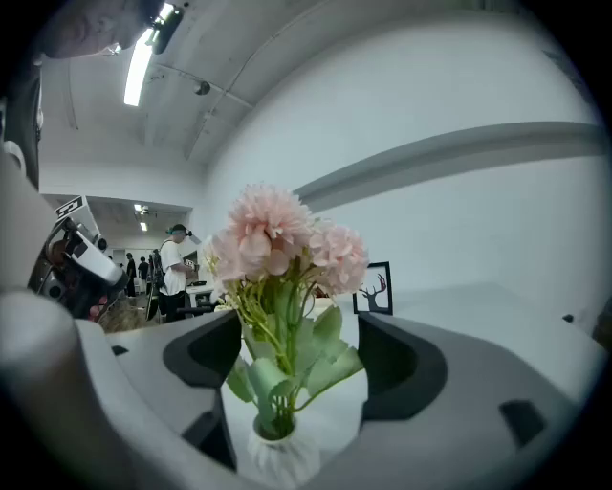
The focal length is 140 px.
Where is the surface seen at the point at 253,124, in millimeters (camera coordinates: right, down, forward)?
(-541, -1370, 1347)

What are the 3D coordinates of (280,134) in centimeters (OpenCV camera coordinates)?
(-17.2, -93.4, 105.9)

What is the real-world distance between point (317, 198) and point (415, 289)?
841 millimetres

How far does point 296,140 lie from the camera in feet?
3.11

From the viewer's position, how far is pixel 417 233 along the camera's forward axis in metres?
0.62

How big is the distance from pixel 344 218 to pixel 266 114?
1.42 meters

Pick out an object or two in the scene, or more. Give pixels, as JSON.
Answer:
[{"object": "white ribbed vase", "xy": [278, 457]}, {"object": "green stems", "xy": [278, 335]}]

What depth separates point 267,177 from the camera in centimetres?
114.2

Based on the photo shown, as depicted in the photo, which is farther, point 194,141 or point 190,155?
point 190,155

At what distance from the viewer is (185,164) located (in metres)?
2.03

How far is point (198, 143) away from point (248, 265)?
114.16 inches

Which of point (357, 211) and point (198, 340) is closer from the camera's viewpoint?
point (198, 340)

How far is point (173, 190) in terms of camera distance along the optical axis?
6.132 feet

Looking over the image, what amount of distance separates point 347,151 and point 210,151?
2.54 metres

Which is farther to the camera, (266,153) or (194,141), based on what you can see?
(194,141)

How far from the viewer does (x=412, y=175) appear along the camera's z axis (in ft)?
2.08

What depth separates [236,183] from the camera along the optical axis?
1.48 meters

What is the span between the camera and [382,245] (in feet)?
2.42
